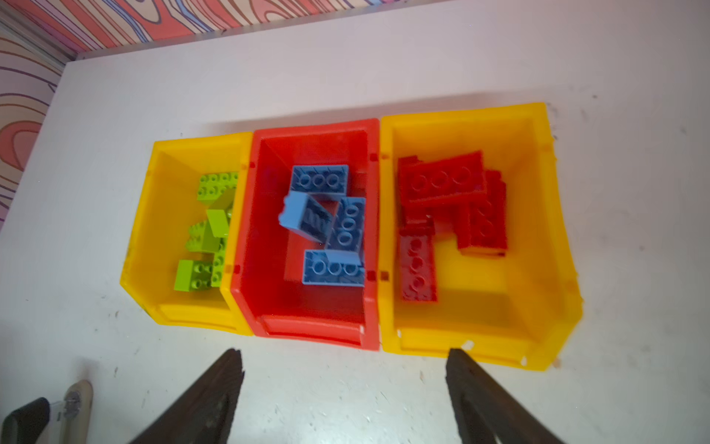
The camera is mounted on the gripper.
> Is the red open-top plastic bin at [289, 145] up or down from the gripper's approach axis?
The gripper should go up.
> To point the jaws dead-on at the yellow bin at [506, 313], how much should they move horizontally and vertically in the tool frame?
The gripper should go 147mm right and 79mm down.
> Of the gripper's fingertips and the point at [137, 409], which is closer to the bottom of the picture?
The point at [137, 409] is nearer the bottom of the picture than the gripper's fingertips.
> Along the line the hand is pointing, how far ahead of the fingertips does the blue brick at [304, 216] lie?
Roughly 144mm ahead of the tips.
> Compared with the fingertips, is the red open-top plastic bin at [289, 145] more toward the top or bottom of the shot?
The red open-top plastic bin at [289, 145] is closer to the top edge than the fingertips.
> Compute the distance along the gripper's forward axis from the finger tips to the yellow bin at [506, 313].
Approx. 97mm.
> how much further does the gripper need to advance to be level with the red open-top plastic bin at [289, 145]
184mm.
